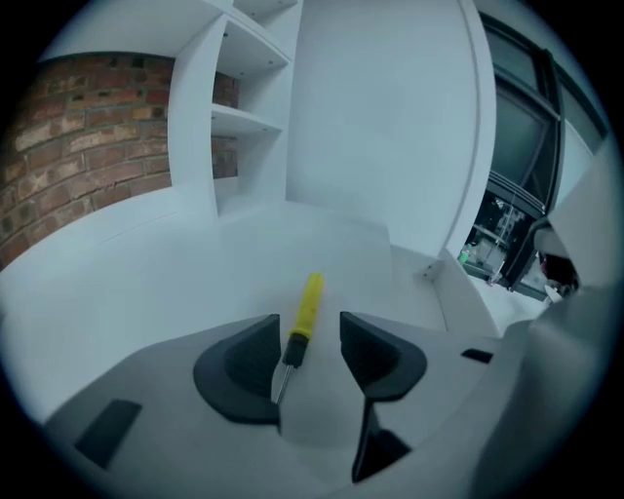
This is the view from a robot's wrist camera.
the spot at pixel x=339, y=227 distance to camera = 35.1cm
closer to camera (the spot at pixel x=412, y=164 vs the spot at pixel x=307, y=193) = the spot at pixel x=412, y=164
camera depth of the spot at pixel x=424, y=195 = 57.8cm
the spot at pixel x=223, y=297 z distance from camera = 13.9cm
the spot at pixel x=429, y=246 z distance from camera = 66.1cm
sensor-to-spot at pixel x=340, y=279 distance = 19.1cm
